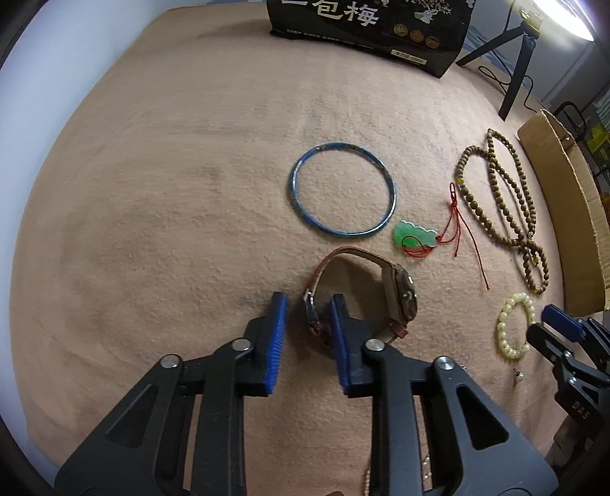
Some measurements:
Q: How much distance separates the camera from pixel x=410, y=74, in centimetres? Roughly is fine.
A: 20 cm.
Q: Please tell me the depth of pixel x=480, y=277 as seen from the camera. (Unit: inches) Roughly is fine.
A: 5 in.
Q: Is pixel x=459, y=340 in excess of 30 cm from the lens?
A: No.
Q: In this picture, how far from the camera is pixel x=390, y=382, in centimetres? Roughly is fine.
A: 6 cm.
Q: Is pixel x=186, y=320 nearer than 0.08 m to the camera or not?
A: No.
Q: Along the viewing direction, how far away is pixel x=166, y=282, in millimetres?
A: 119 mm.
